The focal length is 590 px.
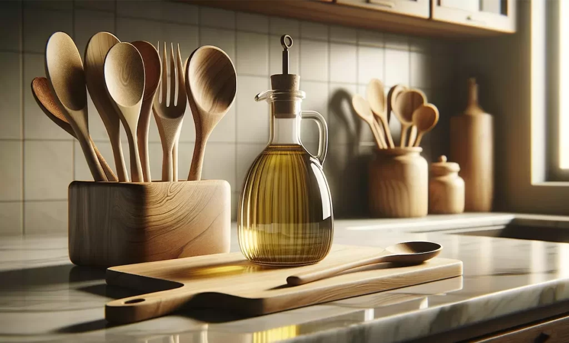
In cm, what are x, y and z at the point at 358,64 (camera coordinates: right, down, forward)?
(24, -35, 196)

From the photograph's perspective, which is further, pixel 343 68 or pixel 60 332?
pixel 343 68

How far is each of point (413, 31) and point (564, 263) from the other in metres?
1.29

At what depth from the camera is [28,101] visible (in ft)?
4.43

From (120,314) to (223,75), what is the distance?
44cm

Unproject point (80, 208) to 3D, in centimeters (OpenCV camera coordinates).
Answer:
(-28, 5, 82)

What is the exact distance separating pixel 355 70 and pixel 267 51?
1.15 ft

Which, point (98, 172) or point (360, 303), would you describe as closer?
point (360, 303)

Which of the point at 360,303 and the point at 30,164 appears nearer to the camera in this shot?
the point at 360,303

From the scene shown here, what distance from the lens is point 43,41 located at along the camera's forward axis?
1374 millimetres

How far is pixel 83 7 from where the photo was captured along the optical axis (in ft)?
4.68

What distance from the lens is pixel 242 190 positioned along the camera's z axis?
2.49ft

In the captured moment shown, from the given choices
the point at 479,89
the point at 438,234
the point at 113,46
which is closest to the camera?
the point at 113,46

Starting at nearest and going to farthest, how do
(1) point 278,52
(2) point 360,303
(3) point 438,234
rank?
(2) point 360,303, (3) point 438,234, (1) point 278,52

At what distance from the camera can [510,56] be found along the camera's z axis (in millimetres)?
2107

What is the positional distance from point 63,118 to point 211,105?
0.71 ft

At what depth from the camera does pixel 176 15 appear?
5.14 feet

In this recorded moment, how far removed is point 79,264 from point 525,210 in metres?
1.67

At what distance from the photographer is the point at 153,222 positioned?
0.79 meters

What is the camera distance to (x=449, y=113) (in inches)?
87.7

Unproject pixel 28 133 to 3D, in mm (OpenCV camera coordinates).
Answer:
(-585, -88, 1357)

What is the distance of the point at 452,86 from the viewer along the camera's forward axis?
7.34ft

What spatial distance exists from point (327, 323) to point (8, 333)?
0.92ft
